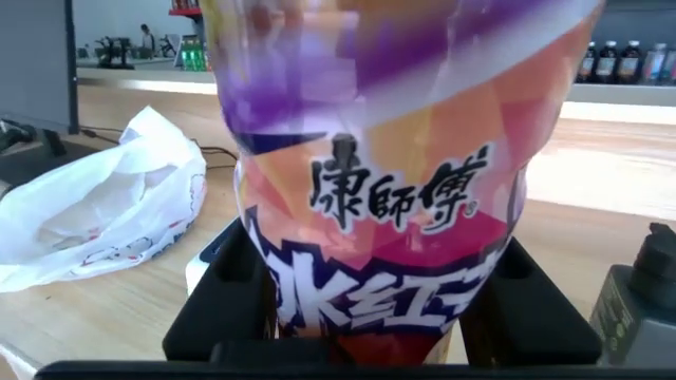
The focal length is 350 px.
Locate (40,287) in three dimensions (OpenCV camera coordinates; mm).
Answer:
(-319, 106, 368)

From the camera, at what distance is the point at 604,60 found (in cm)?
145.1

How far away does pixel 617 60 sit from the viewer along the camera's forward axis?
4.810ft

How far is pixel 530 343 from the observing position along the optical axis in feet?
0.220

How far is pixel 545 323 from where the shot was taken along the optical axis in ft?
0.232

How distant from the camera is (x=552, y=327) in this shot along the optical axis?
2.75 inches

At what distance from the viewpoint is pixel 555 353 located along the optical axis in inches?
2.57

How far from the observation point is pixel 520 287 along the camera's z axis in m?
0.079

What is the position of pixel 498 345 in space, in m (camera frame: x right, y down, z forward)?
(0.034, 0.034, 0.074)

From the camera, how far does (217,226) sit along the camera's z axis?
18.29 inches

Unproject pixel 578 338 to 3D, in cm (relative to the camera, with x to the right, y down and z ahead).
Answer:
(4.7, 2.9, 6.8)

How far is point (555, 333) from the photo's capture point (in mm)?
69
